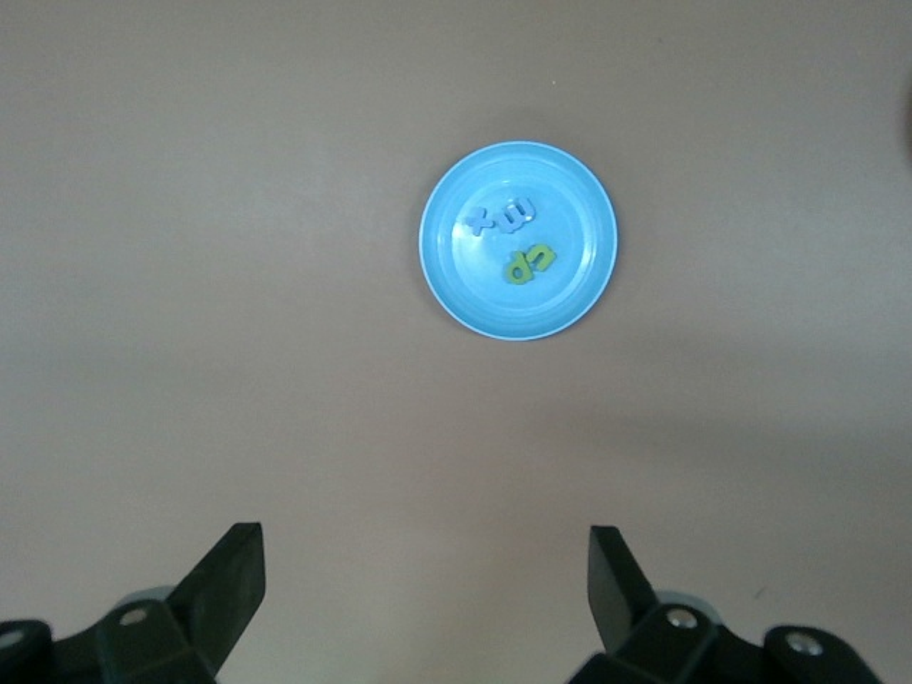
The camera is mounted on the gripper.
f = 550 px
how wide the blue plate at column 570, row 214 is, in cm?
~20 centimeters
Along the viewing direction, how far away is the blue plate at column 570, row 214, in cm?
~57 centimeters
